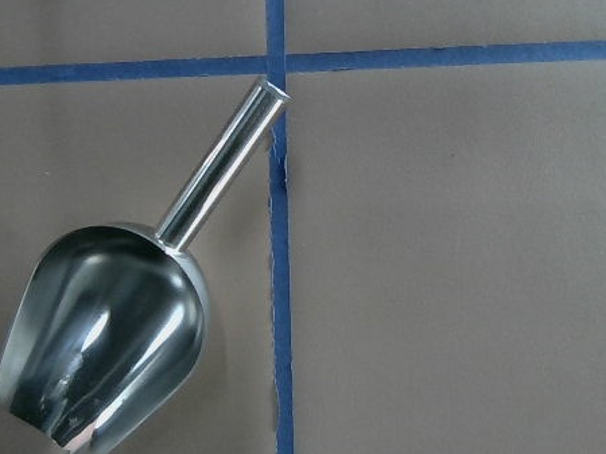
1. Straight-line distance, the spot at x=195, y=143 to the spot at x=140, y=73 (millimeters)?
51 millimeters
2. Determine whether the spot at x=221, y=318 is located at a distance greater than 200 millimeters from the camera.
Yes
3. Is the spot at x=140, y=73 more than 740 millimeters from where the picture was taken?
No
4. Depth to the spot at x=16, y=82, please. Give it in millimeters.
358 millimeters
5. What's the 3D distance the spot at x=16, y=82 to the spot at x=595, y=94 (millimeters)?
324 millimeters
